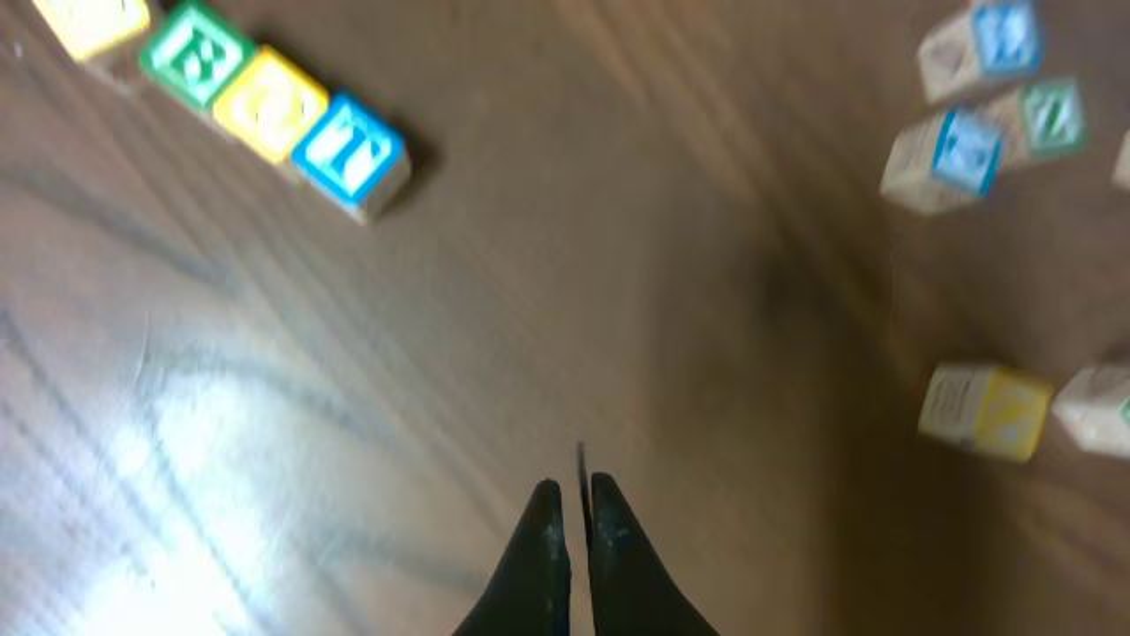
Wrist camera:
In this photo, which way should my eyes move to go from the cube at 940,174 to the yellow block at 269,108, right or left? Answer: left
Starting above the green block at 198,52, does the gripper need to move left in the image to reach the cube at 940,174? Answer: no
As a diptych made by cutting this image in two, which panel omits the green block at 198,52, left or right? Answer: right
